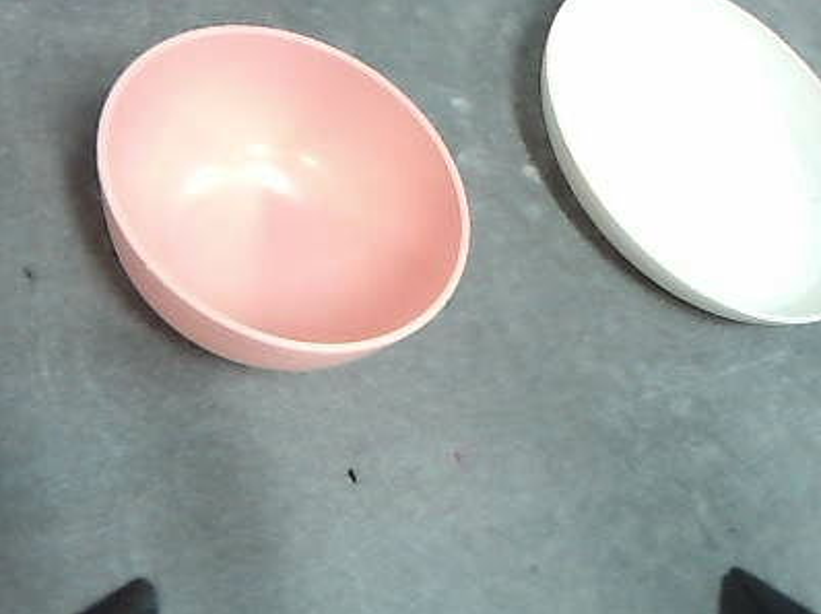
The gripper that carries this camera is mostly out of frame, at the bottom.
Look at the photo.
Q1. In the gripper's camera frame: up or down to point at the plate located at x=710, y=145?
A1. Up.

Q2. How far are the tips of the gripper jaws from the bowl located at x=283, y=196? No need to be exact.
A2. 25cm.

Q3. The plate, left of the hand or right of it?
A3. Right.

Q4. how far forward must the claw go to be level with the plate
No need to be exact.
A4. 39cm.

